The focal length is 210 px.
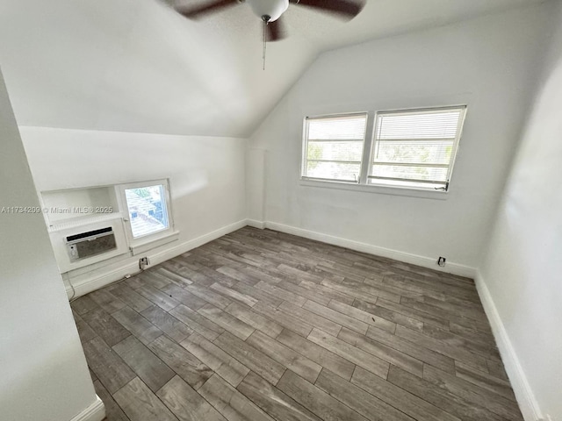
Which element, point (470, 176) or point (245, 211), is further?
point (245, 211)

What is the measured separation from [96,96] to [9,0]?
0.70 m

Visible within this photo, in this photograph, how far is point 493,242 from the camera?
7.20ft

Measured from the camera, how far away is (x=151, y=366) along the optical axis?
146 centimetres

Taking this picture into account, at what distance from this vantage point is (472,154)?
2.29 metres

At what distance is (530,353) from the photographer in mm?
1315

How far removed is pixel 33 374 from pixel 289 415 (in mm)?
1227

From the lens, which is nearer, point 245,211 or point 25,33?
point 25,33

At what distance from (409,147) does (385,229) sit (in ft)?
3.51

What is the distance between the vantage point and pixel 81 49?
1377 mm

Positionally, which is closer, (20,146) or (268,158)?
(20,146)

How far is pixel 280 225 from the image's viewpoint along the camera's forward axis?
382 centimetres

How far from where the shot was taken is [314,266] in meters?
2.73

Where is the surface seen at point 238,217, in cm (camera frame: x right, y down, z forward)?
(-79, 14, 397)

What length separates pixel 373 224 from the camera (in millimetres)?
2969

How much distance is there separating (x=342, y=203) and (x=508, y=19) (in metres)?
2.33

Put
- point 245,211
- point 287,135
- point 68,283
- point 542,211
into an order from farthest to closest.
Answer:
point 245,211 > point 287,135 > point 68,283 > point 542,211

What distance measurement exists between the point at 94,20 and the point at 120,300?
219 centimetres

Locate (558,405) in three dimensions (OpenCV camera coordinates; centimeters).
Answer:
(133, 94, 103)

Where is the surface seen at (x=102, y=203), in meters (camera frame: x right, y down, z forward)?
(-1.88, -0.07, 2.26)

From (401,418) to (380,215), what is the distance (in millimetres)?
2126

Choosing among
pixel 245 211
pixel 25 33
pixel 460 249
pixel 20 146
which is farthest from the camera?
pixel 245 211

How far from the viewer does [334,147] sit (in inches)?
122
